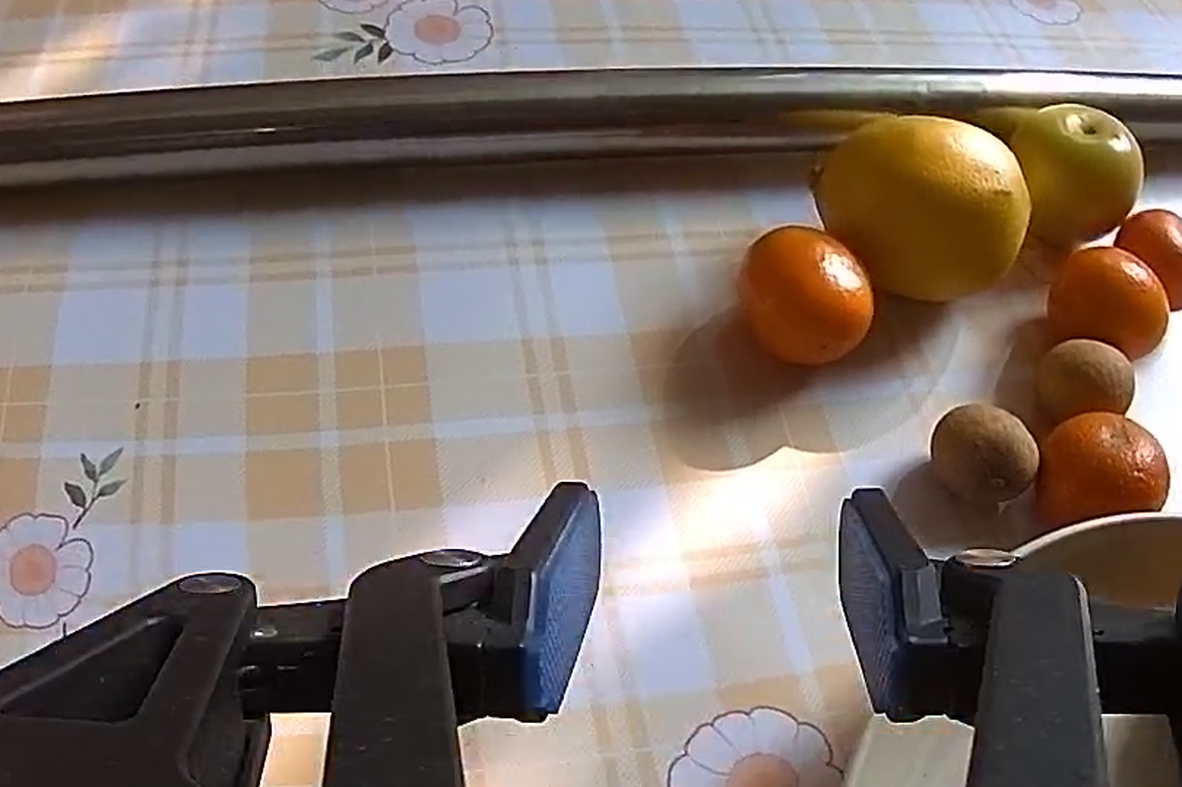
[INFO] the long metal pole @ (542,111) depth estimate: 32cm
[INFO] the round yellow fruit @ (924,196)_width: 6cm
[INFO] gripper opening for the orange @ (802,288): 3cm
[INFO] depth reading for the round yellow fruit @ (924,196): 30cm
